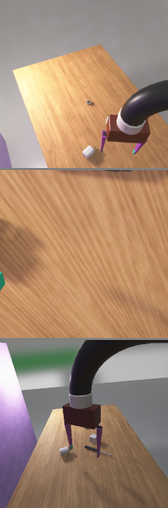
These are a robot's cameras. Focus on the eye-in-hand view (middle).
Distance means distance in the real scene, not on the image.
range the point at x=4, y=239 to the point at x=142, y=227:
12cm
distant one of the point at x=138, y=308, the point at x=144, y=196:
the point at x=138, y=308
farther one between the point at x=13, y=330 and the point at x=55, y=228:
the point at x=13, y=330
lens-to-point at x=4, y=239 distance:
14cm
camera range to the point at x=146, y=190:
12cm
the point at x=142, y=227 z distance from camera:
13cm
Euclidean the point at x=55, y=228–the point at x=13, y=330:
15cm
